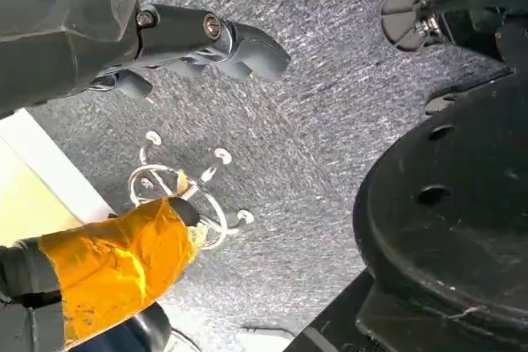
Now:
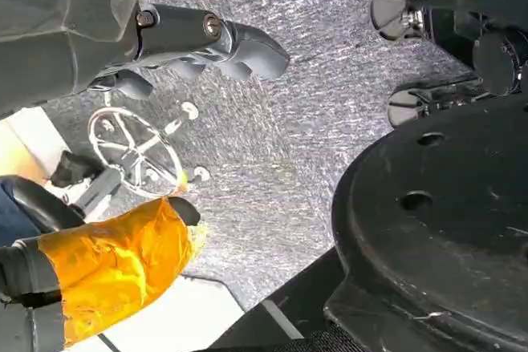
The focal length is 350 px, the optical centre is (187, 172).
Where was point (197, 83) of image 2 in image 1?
[226, 129]
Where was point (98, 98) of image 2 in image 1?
[134, 159]
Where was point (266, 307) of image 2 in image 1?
[308, 334]
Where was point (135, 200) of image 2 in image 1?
hidden
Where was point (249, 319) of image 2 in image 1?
[292, 351]
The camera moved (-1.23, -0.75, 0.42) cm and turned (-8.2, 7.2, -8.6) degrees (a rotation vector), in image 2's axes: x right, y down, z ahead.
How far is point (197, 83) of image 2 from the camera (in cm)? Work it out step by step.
Same point in image 1: (226, 129)
Lens distortion: small
Corrected for the turn = (226, 129) rotated by (8.2, -7.2, 8.6) degrees = (192, 81)
Shift in x = 192 − 197 = -5 px, too small to triangulate
Depth ≈ 84.5 cm
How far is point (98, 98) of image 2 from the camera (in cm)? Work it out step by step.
Same point in image 1: (134, 159)
Lens distortion: small
Corrected for the turn = (134, 159) rotated by (8.2, -7.2, 8.6) degrees = (93, 96)
Shift in x = 93 − 98 = -5 px, too small to triangulate
Depth ≈ 106.3 cm
